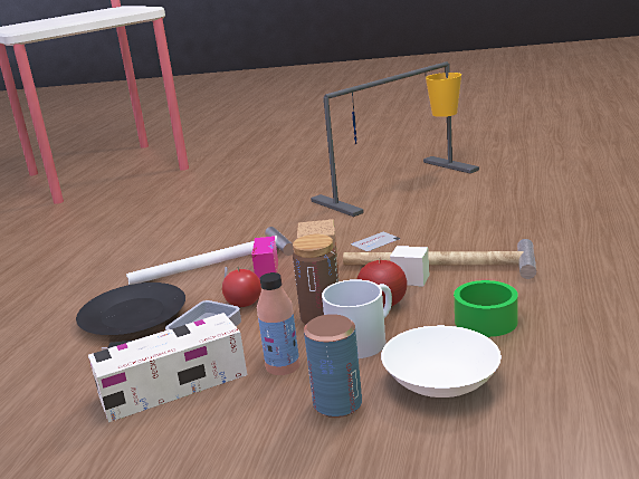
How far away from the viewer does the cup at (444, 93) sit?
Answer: 1.71 metres
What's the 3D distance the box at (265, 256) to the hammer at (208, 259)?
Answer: 0.15 metres
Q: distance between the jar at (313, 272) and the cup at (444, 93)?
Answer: 0.77 metres
